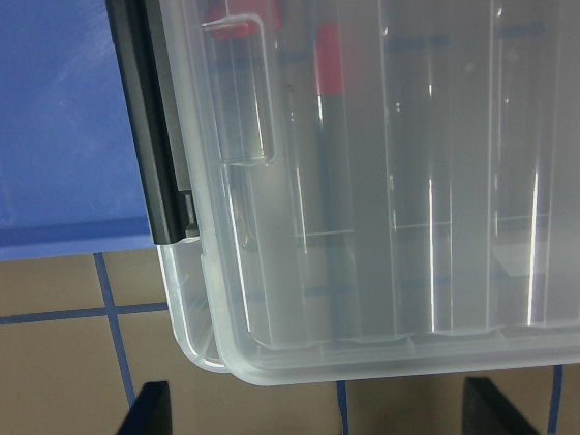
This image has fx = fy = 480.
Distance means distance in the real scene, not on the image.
Q: What's the length of the vector from pixel x=19, y=100 to pixel x=144, y=425?
A: Approximately 16.1 inches.
Q: How far are pixel x=135, y=250 and pixel x=179, y=110 from each other?
A: approx 9.7 inches
Q: From the camera's point of view, is pixel x=387, y=399 or pixel x=19, y=100 farther away?
A: Pixel x=387, y=399, I'd say.
